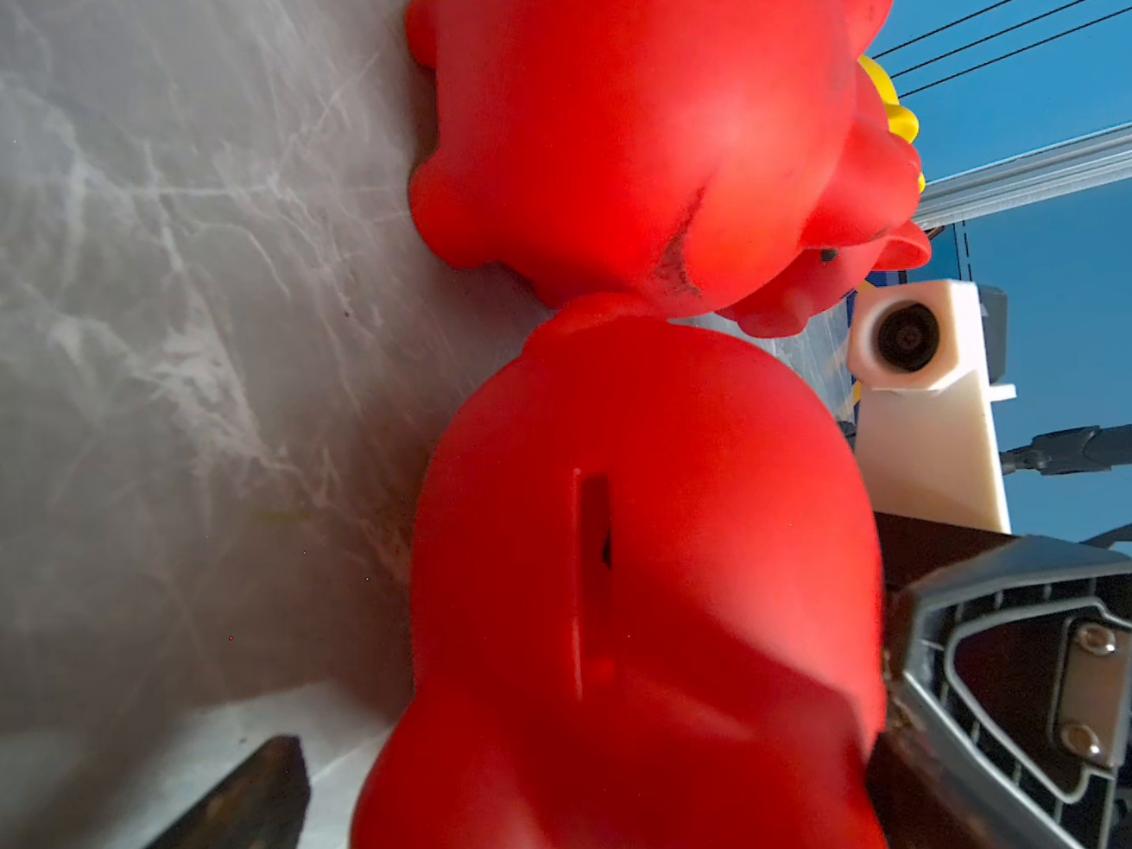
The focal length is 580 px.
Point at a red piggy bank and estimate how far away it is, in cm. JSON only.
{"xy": [622, 760], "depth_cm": 8.3}
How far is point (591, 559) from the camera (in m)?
0.087
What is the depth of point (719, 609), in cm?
8.2
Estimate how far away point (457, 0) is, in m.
0.128
